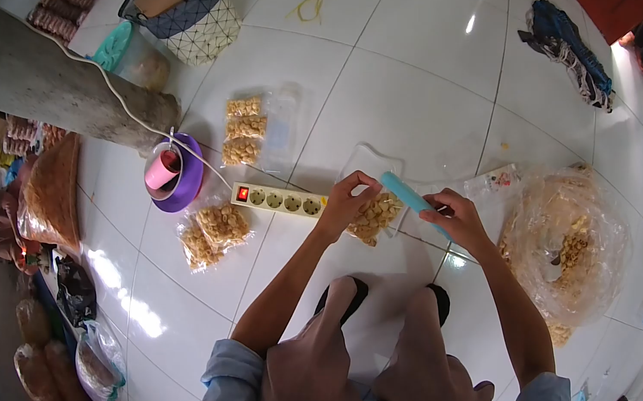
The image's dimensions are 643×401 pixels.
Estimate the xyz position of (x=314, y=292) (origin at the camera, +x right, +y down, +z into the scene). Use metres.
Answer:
(-0.015, 0.198, 0.546)

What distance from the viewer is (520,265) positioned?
431 mm

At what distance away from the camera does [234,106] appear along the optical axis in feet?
2.081

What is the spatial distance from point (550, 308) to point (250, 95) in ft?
2.923

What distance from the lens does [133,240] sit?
71.0 centimetres

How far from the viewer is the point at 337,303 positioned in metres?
0.385

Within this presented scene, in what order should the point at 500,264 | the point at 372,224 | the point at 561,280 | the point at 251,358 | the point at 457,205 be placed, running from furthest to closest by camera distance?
1. the point at 561,280
2. the point at 372,224
3. the point at 457,205
4. the point at 500,264
5. the point at 251,358

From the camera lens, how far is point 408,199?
14.73 inches

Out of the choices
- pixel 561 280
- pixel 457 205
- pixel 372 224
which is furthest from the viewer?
pixel 561 280

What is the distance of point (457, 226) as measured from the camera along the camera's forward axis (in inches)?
13.01

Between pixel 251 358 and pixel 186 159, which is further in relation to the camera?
pixel 186 159

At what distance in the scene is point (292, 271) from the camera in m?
0.347

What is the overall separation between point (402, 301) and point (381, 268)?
96 millimetres

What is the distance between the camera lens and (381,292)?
556mm

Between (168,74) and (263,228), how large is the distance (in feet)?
2.043

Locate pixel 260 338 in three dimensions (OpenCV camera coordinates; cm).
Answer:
(-8.1, 18.0, 30.4)

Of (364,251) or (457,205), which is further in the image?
(364,251)

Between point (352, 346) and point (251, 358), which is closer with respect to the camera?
point (251, 358)

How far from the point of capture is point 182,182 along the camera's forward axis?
0.644 metres

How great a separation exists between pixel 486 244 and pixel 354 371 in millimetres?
439

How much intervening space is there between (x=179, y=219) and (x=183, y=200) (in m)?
0.053

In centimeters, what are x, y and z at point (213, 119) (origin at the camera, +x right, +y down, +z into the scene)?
(-29.7, -21.9, 65.7)

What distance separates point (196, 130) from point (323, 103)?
1.204ft
